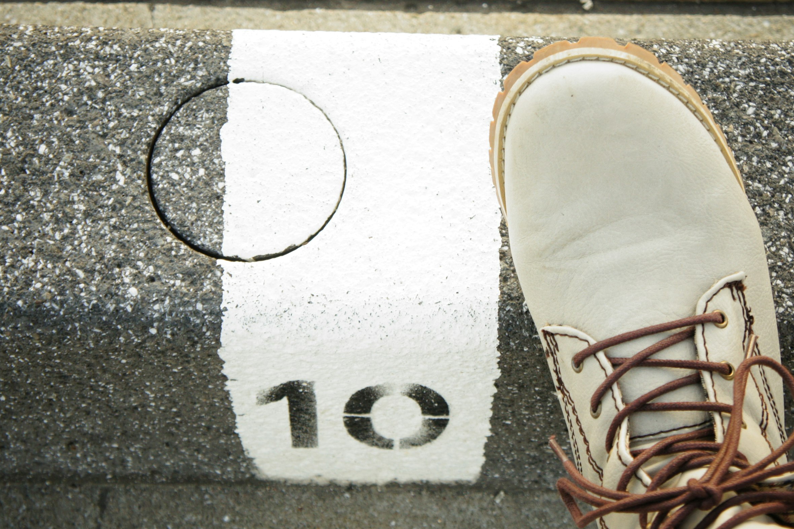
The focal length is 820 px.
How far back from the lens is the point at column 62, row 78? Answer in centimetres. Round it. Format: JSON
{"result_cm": 40}
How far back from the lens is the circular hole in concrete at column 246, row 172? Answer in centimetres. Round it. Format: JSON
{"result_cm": 39}
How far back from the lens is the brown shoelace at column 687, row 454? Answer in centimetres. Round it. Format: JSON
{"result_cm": 35}
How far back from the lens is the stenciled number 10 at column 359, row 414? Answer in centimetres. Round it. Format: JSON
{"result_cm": 40}
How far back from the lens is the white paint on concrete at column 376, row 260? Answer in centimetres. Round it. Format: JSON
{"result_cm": 37}
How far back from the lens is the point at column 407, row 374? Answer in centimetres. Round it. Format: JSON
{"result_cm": 38}
